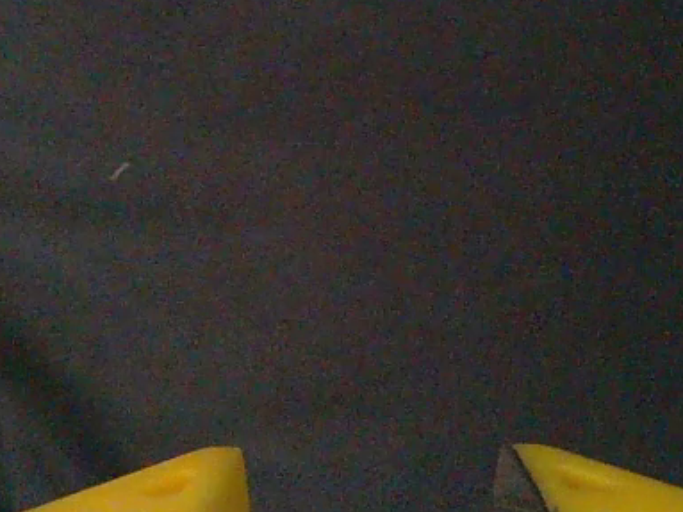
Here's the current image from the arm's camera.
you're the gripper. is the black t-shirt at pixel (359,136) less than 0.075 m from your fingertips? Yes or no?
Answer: No
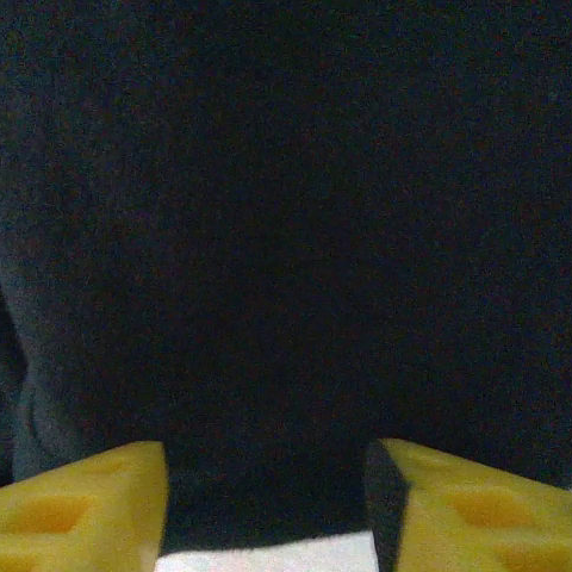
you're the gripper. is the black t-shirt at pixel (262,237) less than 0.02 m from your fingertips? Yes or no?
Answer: No
